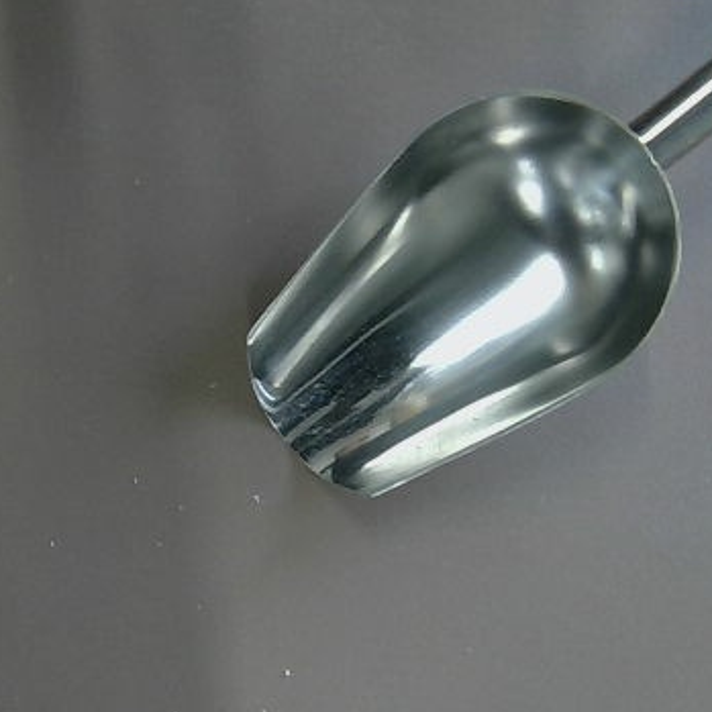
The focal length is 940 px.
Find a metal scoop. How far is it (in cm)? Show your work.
Position in the image: (500, 270)
Opposite edges: (500, 97), (676, 273)
Size in pixels = sqrt((676 - 500)^2 + (273 - 97)^2) = 249 px
Physical size ≈ 7.8 cm
Depth = focal length * physical size / size in pixels = 940 * 7.8 / 249 = 29.4 cm
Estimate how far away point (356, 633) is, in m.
0.333
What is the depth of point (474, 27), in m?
0.332
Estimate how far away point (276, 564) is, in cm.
33.3
